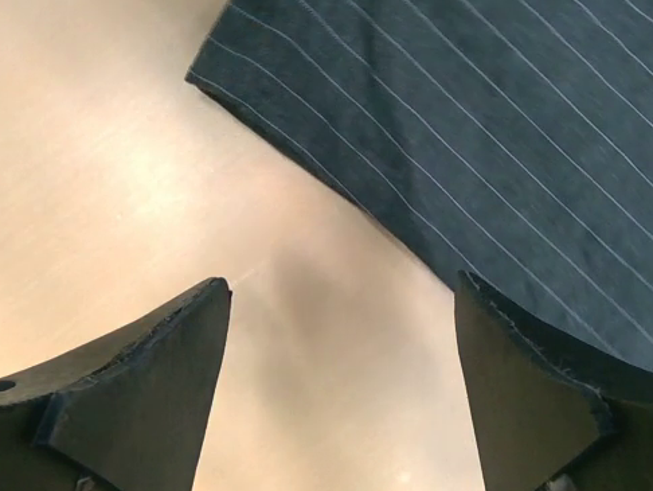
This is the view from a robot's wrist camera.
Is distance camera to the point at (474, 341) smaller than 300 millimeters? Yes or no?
Yes.
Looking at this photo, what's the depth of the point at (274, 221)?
Approx. 7.3 inches.
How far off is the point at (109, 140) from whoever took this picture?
Approx. 7.2 inches.
